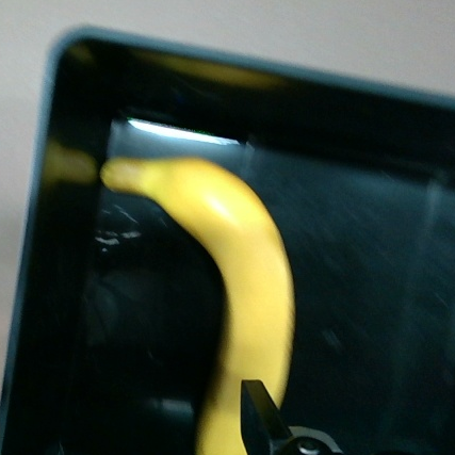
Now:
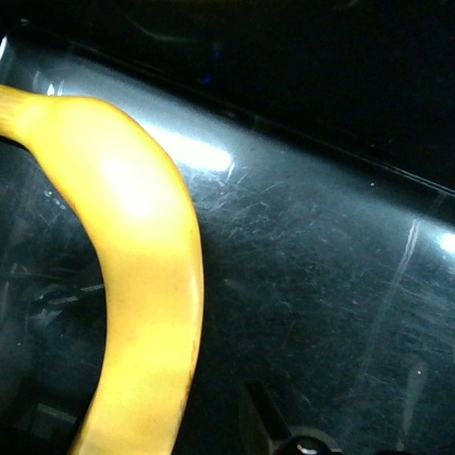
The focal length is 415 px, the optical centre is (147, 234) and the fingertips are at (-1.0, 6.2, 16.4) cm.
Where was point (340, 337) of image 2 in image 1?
[385, 283]
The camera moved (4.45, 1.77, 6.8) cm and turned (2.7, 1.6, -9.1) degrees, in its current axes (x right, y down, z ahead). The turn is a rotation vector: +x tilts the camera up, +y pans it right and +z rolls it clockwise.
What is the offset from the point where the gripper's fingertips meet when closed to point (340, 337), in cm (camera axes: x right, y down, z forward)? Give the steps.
Match in image 1: (385, 283)
Lens distortion: small, but the parallax is too slight for a reliable depth
Depth by eye ≈ 17.1 cm
Right of the camera = (x − centre x) × depth / focal length = (340 − 147) × 17.1 / 415 = 8.0 cm
Down from the camera = (y − centre y) × depth / focal length = (337 − 234) × 17.1 / 415 = 4.2 cm
From the fingertips = (right, down, depth) − fingertips = (8.0, 4.2, 17.1) − (-1.0, 6.2, 16.4) = (9.0, -2.0, 0.7) cm
Between the fingers? no
